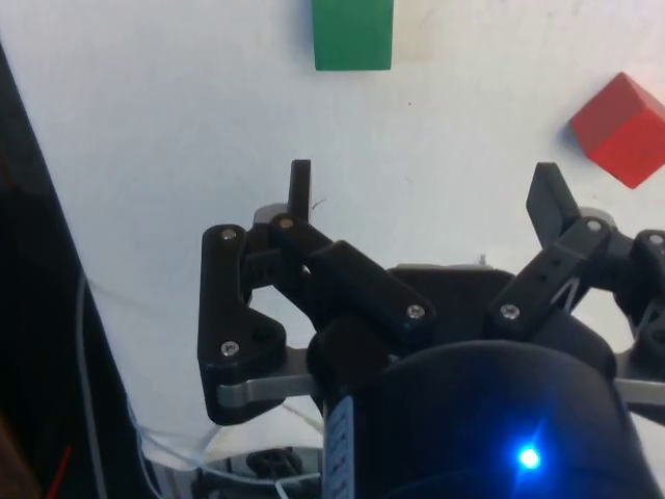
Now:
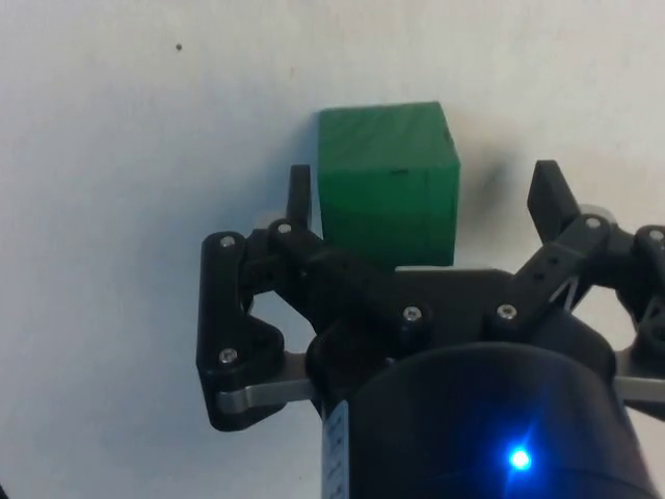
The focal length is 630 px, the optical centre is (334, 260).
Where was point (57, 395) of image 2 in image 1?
[130, 177]
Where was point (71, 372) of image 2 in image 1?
[141, 158]
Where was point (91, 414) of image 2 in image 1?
[152, 195]
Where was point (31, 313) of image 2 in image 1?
[120, 107]
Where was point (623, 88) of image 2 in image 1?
out of view
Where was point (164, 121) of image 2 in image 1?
out of view
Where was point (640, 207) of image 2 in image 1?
[520, 46]
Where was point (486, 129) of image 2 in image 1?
out of view
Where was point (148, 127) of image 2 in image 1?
out of view
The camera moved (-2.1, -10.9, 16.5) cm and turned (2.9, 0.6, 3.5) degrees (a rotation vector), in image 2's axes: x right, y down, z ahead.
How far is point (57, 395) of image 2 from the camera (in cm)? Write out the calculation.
In image 1: (130, 177)
Lens distortion: small
Without the rotation = (130, 177) rotated by (-2.9, -0.6, -3.5) degrees = (120, 222)
Shift in y = 222 - 395 = -173 px
Pixels from centre = 222 - 260 = -38 px
Depth = (focal length * move down - pixels from centre * move ahead) / shift = (630 * (-10.9) - (-38) * 16.5) / (-173) = (-6867 - (-627)) / (-173) = -6240 / (-173) = 36.1 cm
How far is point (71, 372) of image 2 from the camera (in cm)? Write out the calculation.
In image 1: (141, 158)
Lens distortion: small
Without the rotation = (141, 158) rotated by (-2.9, -0.6, -3.5) degrees = (130, 202)
Shift in y = 202 - 372 = -170 px
Pixels from centre = 202 - 260 = -58 px
Depth = (focal length * move down - pixels from centre * move ahead) / shift = (630 * (-10.9) - (-58) * 16.5) / (-170) = (-6867 - (-957)) / (-170) = -5910 / (-170) = 34.8 cm
